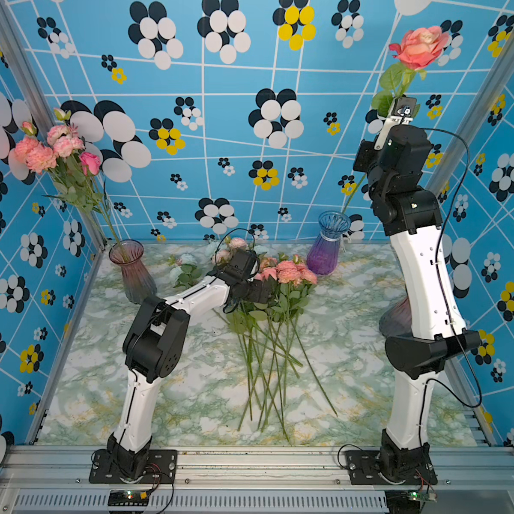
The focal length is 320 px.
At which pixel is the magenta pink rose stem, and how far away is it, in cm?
(90, 162), 79.8 cm
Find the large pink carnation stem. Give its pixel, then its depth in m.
(34, 156), 0.745 m
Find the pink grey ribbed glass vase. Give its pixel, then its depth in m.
(140, 288), 0.992 m
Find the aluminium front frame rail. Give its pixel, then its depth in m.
(48, 480), 0.746 m
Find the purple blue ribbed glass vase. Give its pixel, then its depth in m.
(323, 253), 1.191 m
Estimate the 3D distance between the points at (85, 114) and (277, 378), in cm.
91.9
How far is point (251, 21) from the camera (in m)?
0.74
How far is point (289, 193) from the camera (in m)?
1.10
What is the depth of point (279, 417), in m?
0.82
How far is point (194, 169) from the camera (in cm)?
103.1
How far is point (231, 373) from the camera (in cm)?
90.1
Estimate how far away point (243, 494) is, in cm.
72.3
